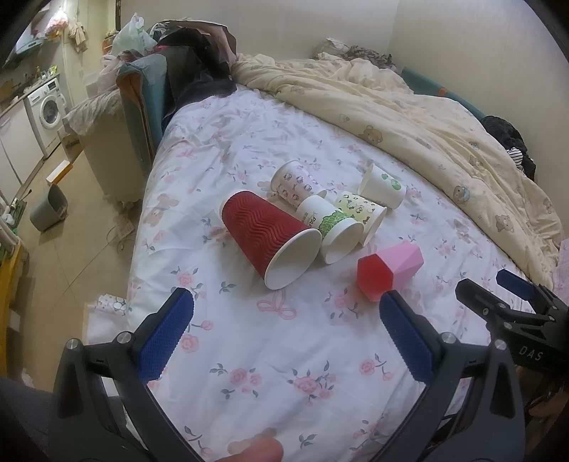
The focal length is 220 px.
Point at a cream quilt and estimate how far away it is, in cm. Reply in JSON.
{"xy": [431, 133], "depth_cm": 55.9}
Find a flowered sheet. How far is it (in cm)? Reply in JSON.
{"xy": [301, 364], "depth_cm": 20.8}
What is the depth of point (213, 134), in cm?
46.8
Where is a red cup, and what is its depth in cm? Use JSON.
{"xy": [281, 247], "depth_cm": 21.6}
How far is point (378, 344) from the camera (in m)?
0.233
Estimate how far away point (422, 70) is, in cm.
103.3
